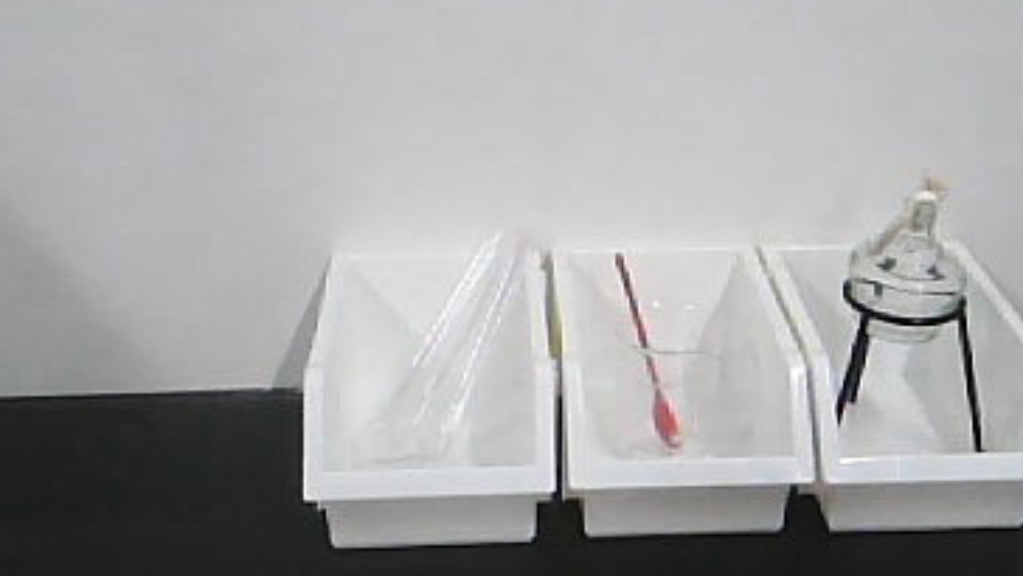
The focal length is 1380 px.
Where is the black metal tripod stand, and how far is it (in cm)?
(852, 375), 105.3 cm
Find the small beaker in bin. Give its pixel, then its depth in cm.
(670, 383), 99.4 cm
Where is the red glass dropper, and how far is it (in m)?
(664, 411), 0.985 m
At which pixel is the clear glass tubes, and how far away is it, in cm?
(442, 338), 103.0 cm
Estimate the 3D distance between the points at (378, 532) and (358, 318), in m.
0.211
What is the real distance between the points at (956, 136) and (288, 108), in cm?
48.6
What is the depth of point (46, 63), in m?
0.962
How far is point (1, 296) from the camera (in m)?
1.031
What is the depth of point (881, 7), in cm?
97.3
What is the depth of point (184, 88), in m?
0.965
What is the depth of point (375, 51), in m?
0.966
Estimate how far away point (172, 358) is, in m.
1.052
